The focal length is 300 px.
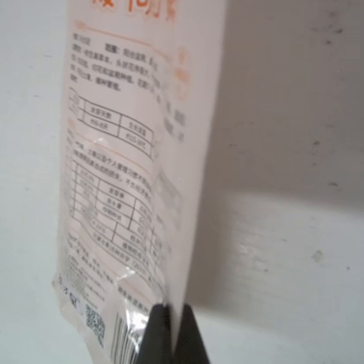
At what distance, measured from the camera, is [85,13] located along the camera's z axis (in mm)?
112

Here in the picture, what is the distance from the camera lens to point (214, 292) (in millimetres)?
145

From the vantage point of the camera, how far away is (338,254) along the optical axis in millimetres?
119

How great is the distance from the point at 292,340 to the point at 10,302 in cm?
17.9

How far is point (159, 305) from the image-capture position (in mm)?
97

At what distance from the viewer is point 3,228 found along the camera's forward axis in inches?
7.05

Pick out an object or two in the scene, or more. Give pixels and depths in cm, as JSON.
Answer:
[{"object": "white seed bag", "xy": [128, 117], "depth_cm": 12.1}]

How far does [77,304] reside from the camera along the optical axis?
0.548 feet

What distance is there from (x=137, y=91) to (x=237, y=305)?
0.329 ft

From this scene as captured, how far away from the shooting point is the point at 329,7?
0.090 metres

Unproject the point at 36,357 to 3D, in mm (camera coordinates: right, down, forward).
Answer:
(-105, 116, 218)

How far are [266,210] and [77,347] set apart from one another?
154mm

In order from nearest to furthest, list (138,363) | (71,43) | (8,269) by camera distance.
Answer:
(138,363) → (71,43) → (8,269)

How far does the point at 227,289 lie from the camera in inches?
5.60

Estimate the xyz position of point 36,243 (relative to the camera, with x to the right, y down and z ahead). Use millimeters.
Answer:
(-86, 33, 174)

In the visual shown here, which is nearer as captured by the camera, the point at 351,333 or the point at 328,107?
the point at 328,107

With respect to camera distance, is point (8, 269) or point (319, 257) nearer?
point (319, 257)

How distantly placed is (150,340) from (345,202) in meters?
0.080
